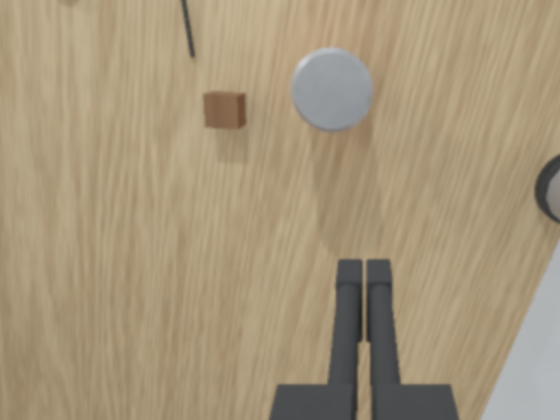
### Between the can at 331,90 and the block at 225,110, how far is it?
roughly 14 centimeters

### Between the surface at 482,112 and the surface at 81,326, how far is it?
roughly 57 centimeters

### Between the surface at 76,395 and the surface at 331,290, how far is it?
roughly 40 centimeters

### Between the surface at 177,196 and the surface at 399,127, how far is it?
roughly 27 centimeters

### What is the distance between the camera and the surface at 76,395?
roughly 65 centimeters

